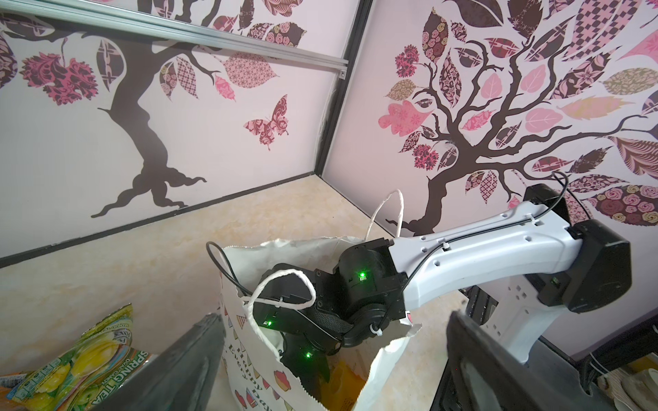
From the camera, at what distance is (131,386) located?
64 millimetres

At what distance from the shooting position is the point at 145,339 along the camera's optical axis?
40.3cm

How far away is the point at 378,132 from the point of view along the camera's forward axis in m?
0.846

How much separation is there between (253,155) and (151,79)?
340 millimetres

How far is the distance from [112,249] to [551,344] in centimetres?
114.6

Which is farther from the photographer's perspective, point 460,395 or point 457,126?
point 457,126

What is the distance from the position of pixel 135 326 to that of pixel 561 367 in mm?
993

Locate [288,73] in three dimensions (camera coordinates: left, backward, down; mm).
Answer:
(139, -722, -359)

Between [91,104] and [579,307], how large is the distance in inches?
32.24

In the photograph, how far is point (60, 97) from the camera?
0.405 meters

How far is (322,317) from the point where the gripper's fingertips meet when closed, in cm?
17.4

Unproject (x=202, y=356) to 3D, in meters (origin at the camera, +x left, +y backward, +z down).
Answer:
(0.048, -0.084, 0.055)

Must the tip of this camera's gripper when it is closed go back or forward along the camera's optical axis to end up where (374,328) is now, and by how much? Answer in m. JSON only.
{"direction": "forward", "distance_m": 0.149}

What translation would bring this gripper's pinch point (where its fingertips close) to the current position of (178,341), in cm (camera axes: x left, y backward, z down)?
(5.2, 1.5, -0.4)

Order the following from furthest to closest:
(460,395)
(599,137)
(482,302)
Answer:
(482,302) → (599,137) → (460,395)

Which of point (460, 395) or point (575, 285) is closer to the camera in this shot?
point (460, 395)

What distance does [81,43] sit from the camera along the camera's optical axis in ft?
1.279

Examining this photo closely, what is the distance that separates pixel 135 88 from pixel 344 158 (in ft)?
2.247

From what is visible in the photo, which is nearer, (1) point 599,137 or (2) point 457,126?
(1) point 599,137

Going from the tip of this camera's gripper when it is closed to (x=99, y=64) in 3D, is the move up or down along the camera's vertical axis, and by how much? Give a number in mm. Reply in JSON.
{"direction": "up", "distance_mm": 274}

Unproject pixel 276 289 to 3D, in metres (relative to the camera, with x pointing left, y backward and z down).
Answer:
(0.061, -0.249, 0.095)

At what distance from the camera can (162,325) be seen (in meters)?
0.425

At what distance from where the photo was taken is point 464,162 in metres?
0.689

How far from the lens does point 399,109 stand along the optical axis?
0.777m

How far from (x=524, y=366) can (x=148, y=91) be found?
671 millimetres

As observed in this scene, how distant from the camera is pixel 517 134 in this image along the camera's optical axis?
593 millimetres

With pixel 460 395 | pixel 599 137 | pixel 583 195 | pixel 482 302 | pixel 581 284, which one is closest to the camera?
pixel 460 395
